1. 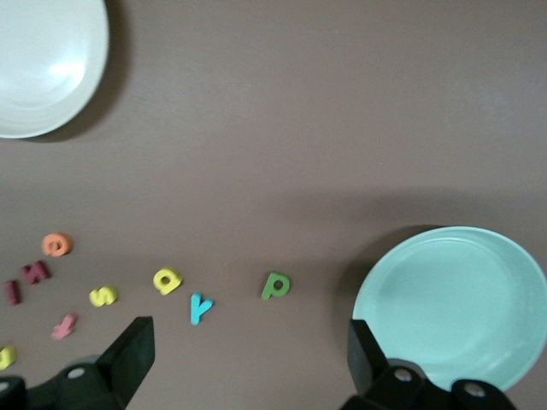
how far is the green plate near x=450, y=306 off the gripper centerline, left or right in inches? About 7.9 inches right.
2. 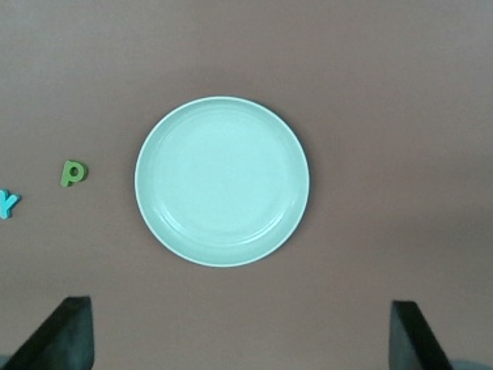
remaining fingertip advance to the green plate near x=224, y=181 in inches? About 17.1 inches, forward only.
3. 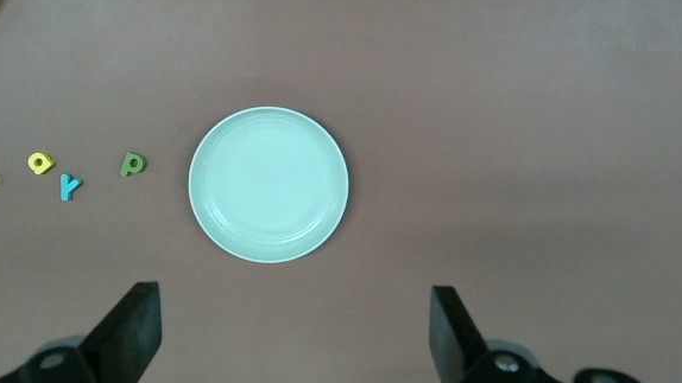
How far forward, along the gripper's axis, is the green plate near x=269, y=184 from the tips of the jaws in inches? That'd be 16.8 inches.
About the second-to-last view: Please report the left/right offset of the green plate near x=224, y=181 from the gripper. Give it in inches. My estimate is 2.0 inches left.
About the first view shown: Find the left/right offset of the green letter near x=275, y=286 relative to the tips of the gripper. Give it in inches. That's 0.5 inches right.
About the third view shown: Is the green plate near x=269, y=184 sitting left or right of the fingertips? It's left for the green plate near x=269, y=184.
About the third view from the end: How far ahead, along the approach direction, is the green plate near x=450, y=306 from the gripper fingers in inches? It's 7.1 inches.
